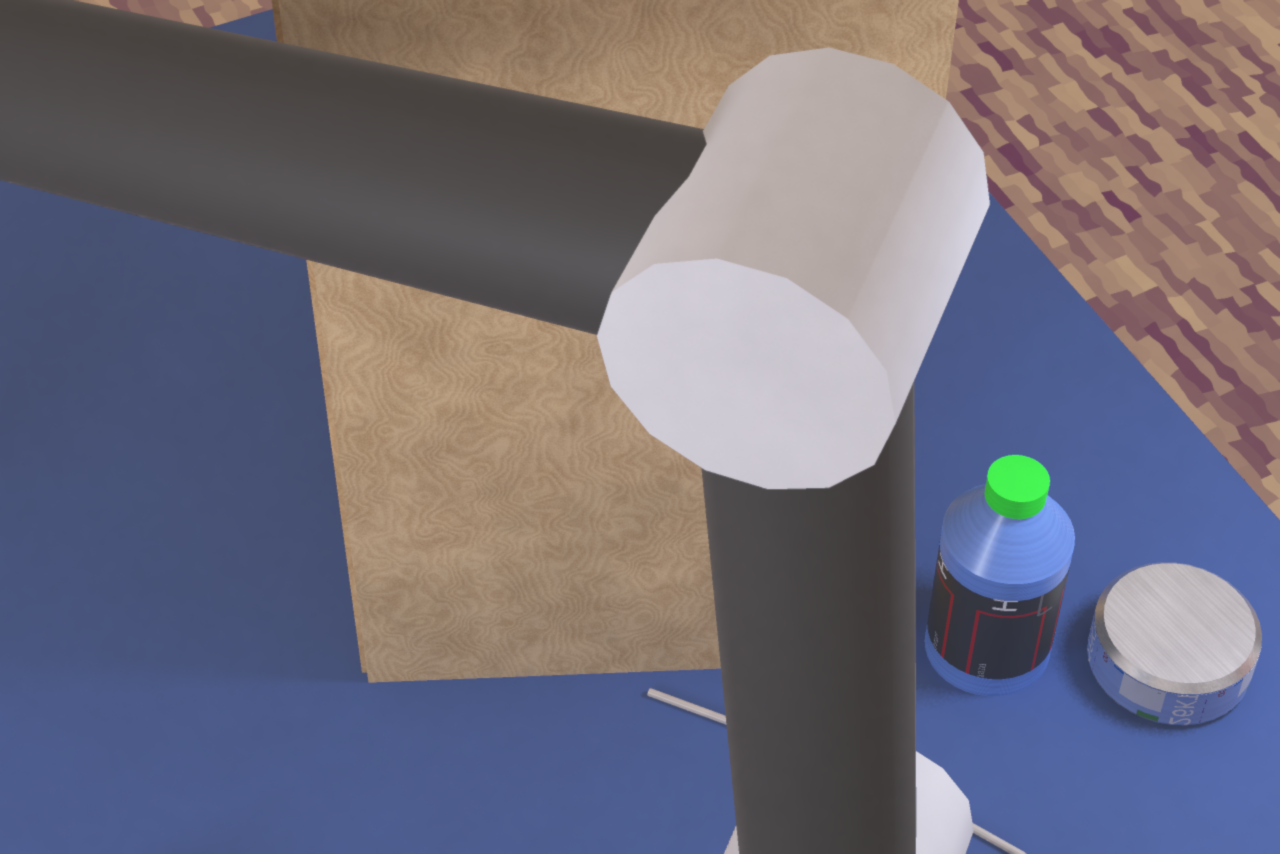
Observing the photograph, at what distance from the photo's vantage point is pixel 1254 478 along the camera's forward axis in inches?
91.59

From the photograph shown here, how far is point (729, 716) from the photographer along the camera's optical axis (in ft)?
2.93

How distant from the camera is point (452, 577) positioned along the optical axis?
1.18m

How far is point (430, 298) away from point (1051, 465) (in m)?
0.45

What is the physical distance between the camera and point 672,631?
4.010 ft

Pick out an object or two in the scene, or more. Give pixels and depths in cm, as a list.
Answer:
- bottle (999, 581): 116.8 cm

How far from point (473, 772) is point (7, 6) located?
48.5cm

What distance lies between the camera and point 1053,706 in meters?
1.23

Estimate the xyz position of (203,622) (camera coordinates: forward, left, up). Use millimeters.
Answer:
(1266, 231, -103)

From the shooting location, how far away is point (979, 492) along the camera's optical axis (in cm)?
118.1

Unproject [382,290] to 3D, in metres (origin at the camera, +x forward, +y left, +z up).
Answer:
(1.031, 0.111, 0.059)

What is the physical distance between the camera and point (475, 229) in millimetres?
761

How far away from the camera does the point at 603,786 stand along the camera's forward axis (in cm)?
119.9

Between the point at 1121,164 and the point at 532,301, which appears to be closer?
the point at 532,301

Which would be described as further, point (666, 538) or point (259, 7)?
point (259, 7)

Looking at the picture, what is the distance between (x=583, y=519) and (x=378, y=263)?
0.37 meters

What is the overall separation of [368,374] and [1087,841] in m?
0.42

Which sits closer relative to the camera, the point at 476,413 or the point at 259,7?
the point at 476,413
